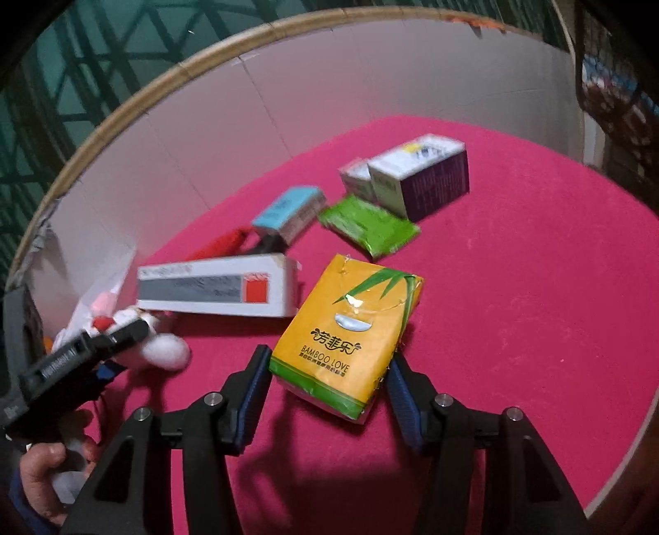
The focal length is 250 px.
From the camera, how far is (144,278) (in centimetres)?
20.9

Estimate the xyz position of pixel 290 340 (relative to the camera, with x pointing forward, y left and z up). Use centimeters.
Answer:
(11.0, 1.6, -2.5)

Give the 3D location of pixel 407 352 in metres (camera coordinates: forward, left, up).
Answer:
(0.140, -0.048, -0.040)

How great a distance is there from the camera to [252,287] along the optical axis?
0.567 feet

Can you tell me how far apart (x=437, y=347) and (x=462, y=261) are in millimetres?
70

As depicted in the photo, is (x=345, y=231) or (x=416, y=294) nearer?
(x=416, y=294)

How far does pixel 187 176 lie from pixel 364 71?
42.4 cm

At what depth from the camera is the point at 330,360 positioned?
0.331 feet

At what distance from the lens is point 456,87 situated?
0.462 metres

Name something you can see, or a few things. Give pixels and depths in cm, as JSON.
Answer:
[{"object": "desk", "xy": [515, 309], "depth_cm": 12.4}, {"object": "yellow tissue pack", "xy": [350, 333], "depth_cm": 10.5}, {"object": "blue box", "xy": [288, 210], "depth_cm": 25.1}, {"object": "green packet", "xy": [369, 226], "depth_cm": 21.1}]

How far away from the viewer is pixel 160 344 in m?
0.181

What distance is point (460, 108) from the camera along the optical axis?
506mm

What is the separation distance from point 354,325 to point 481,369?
79 millimetres

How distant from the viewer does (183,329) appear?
0.790 ft

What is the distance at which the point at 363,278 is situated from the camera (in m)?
0.120

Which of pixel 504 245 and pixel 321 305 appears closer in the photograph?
pixel 321 305

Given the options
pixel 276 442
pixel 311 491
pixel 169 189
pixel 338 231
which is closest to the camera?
pixel 311 491

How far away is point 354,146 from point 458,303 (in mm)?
348
